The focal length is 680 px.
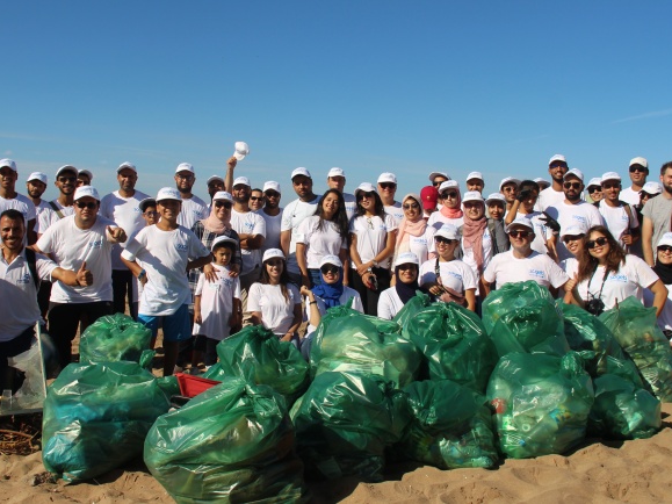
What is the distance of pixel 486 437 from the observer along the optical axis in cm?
361

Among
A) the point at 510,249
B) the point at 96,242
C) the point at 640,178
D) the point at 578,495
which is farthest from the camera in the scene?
the point at 640,178

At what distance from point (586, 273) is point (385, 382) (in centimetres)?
266

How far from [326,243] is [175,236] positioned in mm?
1414

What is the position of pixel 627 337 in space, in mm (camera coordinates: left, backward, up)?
(-2094, -4929, -614)

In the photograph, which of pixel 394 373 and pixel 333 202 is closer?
pixel 394 373

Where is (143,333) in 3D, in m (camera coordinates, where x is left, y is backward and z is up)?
(1.29, -4.48, -0.55)

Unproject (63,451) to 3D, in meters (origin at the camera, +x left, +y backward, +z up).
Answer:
(1.35, -3.30, -0.98)

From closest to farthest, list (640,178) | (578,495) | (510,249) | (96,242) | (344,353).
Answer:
(578,495) < (344,353) < (96,242) < (510,249) < (640,178)

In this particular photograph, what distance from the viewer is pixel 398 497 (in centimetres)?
320

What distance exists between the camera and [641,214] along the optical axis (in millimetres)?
6822

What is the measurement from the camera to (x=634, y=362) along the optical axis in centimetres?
482

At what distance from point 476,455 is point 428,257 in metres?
2.60

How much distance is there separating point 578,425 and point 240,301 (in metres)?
3.05

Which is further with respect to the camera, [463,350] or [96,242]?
[96,242]

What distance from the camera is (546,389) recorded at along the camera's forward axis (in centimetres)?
367

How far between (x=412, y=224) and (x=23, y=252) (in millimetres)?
3352

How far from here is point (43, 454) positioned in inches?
132

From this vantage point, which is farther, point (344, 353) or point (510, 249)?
point (510, 249)

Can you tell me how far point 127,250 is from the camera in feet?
17.6

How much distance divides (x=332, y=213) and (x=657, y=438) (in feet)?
10.7

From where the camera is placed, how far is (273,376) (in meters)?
3.81

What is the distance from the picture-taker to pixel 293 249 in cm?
656
